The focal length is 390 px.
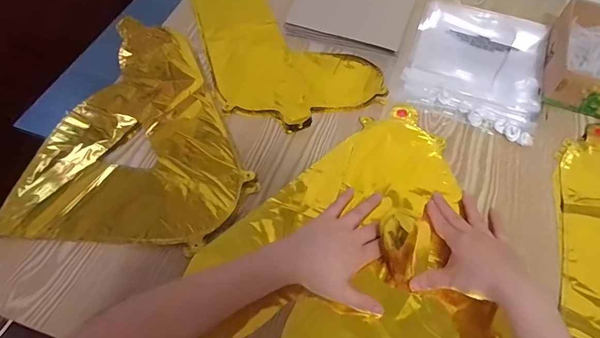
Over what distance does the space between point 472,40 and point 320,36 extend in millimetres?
257

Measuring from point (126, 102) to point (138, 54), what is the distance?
107mm

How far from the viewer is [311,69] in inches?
24.12

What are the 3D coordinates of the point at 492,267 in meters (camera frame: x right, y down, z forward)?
(0.198, 0.101, 0.403)

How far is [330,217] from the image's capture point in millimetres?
476

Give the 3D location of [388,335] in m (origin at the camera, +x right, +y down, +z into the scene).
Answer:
(0.096, 0.176, 0.427)

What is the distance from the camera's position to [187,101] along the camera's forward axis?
58.2cm

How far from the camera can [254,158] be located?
1.754 ft

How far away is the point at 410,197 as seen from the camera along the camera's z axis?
503mm

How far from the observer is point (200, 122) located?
0.56 m

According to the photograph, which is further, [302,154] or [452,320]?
[302,154]

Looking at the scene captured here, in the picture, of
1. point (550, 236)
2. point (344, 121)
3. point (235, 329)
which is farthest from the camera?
point (344, 121)

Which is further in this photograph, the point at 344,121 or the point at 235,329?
the point at 344,121

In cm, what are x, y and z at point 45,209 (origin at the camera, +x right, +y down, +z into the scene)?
(-30.8, 4.8, 49.7)

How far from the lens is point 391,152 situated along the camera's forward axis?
539mm

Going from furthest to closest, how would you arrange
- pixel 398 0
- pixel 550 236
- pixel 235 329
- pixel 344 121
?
pixel 398 0 → pixel 344 121 → pixel 550 236 → pixel 235 329

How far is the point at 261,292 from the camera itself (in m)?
0.42

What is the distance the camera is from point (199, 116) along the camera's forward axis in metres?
0.56

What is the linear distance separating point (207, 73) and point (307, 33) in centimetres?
18.5

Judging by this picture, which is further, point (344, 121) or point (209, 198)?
point (344, 121)

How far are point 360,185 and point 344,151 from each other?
0.05 metres

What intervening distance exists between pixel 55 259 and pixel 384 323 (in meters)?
0.38

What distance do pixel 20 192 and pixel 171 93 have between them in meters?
0.22
